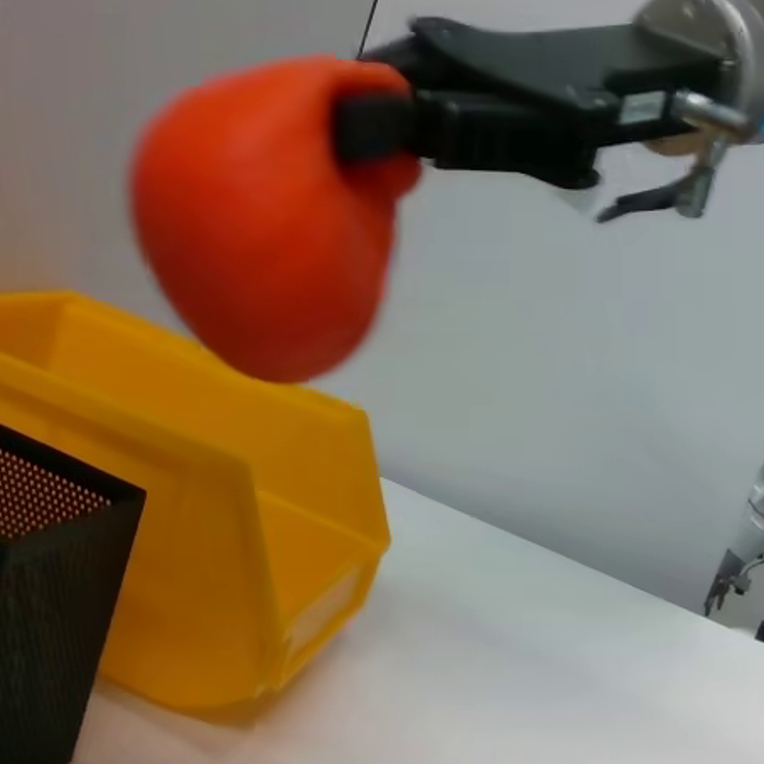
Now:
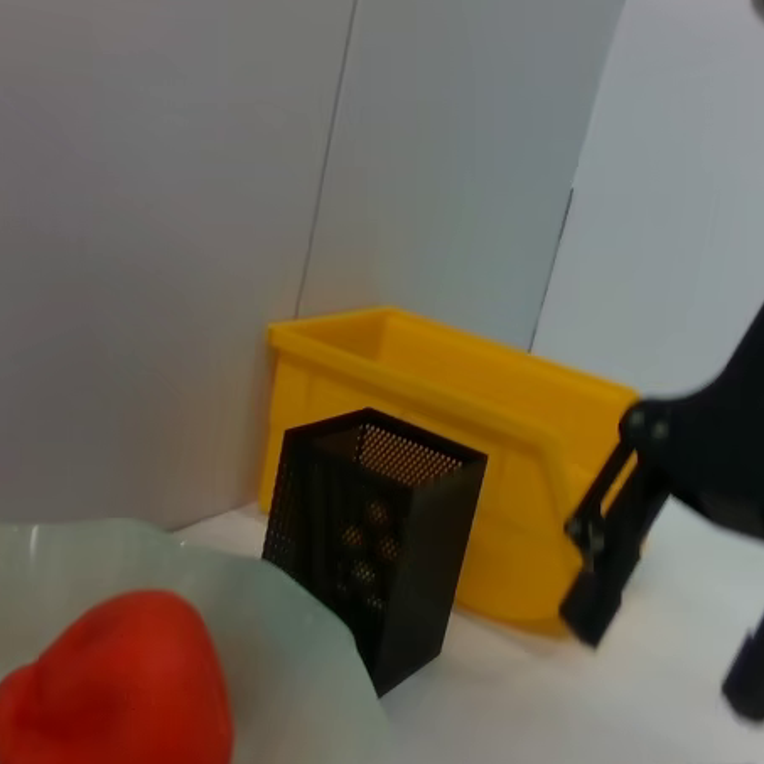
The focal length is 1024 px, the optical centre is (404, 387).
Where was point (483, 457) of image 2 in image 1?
[139, 494]
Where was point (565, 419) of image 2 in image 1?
[281, 443]
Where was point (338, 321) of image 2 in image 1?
out of view
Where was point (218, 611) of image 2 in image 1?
out of view
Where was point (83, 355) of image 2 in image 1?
out of view
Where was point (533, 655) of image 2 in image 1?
[207, 754]
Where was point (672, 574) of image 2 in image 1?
[399, 632]
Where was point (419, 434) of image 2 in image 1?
[56, 458]
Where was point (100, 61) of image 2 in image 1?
out of view
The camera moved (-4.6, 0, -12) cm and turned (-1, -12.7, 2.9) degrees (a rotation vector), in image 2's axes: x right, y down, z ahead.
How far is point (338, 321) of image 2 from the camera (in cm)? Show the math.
Match in image 1: out of view, so can't triangulate
Depth by eye ≈ 64.4 cm
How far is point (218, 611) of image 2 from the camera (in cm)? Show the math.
Match in image 1: out of view, so can't triangulate
Depth by eye ≈ 44.3 cm
